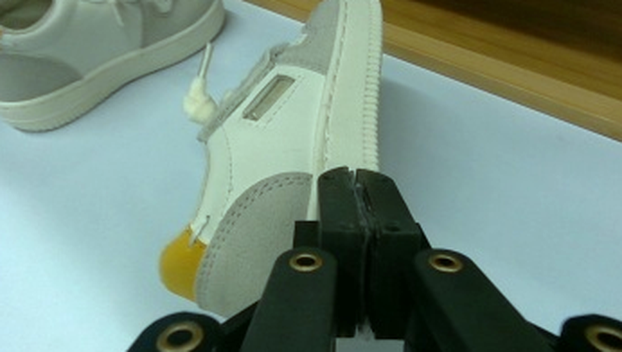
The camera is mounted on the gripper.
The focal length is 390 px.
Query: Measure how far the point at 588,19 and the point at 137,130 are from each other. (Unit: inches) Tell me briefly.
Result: Roughly 12.1 in.
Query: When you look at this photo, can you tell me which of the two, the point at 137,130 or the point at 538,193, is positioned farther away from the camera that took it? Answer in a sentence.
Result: The point at 137,130 is farther.
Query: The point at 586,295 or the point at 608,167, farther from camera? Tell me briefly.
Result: The point at 608,167.
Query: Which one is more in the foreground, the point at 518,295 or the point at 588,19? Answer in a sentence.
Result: Pretty sure it's the point at 518,295.
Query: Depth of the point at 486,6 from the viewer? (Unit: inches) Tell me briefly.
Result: About 11.2 in.
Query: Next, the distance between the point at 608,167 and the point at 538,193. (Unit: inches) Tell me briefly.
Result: Just about 1.6 in.
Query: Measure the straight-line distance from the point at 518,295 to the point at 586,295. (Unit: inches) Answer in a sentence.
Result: It's about 1.1 in.
